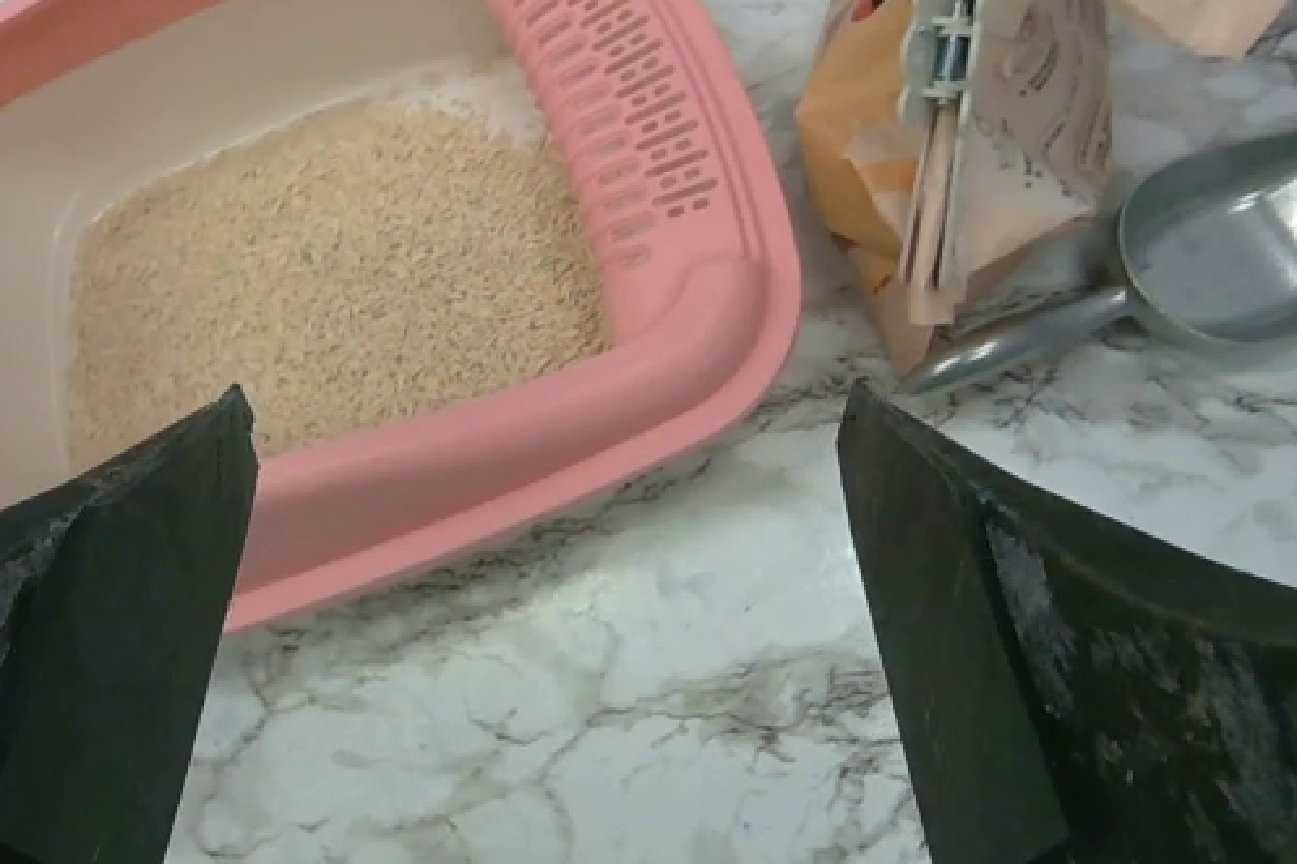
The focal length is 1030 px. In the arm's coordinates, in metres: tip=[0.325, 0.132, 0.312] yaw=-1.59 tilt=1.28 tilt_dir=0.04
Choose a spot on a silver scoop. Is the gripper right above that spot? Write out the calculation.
Silver scoop: at (1243, 246)
Going straight down, the gripper lands at: (717, 619)
Error right in the image ~ 0.228 m
Error up in the image ~ 0.141 m
Image right, in the arm's axes = (cos(yaw), sin(yaw)) = (cos(-1.59), sin(-1.59)) = (-0.019, -1.000)
Image up, in the arm's axes = (-sin(yaw), cos(yaw)) = (1.000, -0.019)
Move = error right * image right + error up * image up = 0.228 * (-0.019, -1.000) + 0.141 * (1.000, -0.019) = (0.137, -0.231) m
Target = tip + move = (0.325, 0.132) + (0.137, -0.231) = (0.462, -0.099) m
Distance to move = sqrt(0.137**2 + (-0.231)**2) = 0.269 m
Lined up (within 0.02 m)? 0.269 >= 0.02, so no
